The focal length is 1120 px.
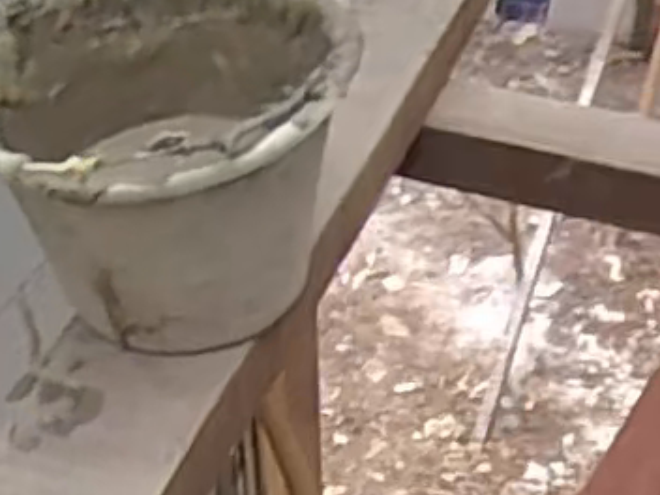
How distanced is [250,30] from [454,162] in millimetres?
382

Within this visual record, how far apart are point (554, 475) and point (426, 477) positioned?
13.02 inches

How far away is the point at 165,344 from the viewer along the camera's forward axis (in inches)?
32.30

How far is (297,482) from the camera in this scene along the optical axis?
2100 millimetres

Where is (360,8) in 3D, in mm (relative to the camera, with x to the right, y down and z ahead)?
(34, -264, 1260)

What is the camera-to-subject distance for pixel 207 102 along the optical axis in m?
0.926

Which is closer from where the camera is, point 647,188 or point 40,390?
point 40,390

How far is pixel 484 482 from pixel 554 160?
1.811 metres

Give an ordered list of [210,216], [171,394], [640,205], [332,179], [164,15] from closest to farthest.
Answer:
[210,216] < [171,394] < [164,15] < [332,179] < [640,205]

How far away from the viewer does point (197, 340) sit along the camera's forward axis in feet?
2.688

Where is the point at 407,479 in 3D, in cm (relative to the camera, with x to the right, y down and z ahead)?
(20.1, 59.7, 285.9)

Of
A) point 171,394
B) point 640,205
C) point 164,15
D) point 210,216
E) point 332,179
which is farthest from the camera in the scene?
point 640,205

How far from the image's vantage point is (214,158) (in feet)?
2.217

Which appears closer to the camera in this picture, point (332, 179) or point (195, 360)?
point (195, 360)

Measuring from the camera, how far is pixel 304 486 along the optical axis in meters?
2.122

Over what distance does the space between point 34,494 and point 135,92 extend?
334 mm

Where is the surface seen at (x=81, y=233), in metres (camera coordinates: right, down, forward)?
(-0.161, -0.009, 0.732)

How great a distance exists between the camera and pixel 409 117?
1149mm

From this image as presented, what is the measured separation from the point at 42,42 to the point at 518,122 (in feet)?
1.801

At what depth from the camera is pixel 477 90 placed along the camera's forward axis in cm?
124.0

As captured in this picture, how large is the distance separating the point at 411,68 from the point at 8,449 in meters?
0.588

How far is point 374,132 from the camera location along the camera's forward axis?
109.8 cm
